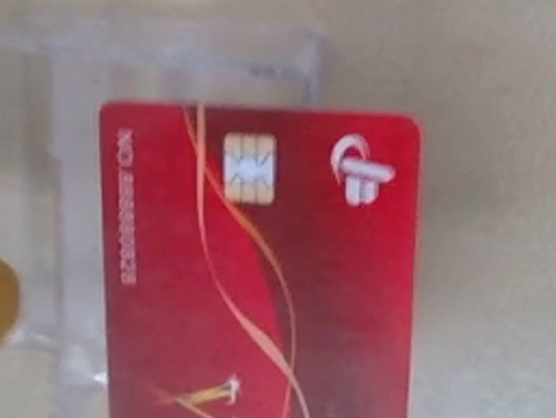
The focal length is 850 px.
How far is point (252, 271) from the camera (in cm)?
14.1
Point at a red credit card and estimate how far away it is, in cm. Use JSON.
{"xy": [260, 226], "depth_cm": 13.9}
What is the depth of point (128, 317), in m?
0.15
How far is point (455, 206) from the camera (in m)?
0.20
